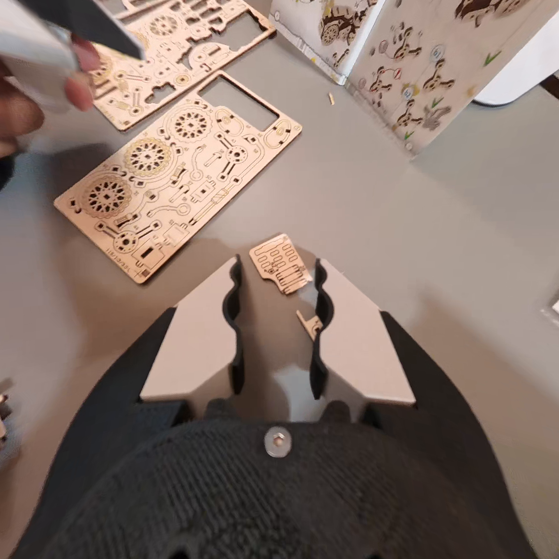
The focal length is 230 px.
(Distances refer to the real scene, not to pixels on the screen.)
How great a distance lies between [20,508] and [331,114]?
1.025 ft

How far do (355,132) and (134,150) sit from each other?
169mm

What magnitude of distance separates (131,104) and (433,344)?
28.0 centimetres

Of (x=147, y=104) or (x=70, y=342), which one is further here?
(x=147, y=104)

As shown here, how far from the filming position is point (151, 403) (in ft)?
0.199

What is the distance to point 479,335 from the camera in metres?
0.146

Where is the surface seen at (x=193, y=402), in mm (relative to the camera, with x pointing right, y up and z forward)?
(-23, -33, 62)

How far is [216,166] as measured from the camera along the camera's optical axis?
6.80 inches

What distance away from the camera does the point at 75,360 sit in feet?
0.457

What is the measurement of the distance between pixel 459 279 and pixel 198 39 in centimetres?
28.7

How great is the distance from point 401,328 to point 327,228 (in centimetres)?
9.6

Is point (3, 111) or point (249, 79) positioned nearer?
point (3, 111)

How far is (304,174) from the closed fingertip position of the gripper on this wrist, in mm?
69

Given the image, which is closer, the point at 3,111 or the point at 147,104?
the point at 3,111

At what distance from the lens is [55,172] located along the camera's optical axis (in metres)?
0.171

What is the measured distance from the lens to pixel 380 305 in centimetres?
15.0

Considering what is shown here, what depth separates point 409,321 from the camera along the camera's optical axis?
0.148m

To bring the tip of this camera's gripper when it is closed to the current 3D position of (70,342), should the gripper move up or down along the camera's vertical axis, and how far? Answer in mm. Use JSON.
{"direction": "down", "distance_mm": 52}

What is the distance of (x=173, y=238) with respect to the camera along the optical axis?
0.158m

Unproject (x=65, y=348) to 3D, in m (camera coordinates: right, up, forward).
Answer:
(-0.129, -0.041, 0.141)

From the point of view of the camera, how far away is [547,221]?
16.6 cm

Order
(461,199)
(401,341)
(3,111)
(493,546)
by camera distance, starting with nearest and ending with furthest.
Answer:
(493,546) → (401,341) → (3,111) → (461,199)

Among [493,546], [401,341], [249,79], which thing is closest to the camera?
[493,546]

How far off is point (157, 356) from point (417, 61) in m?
0.223

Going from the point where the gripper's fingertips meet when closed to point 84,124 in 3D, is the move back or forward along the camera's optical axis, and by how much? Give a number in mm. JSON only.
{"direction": "forward", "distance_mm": 30}

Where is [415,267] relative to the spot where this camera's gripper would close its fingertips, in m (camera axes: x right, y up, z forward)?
(0.091, -0.007, 0.004)

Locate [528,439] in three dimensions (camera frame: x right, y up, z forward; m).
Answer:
(0.139, -0.089, 0.131)
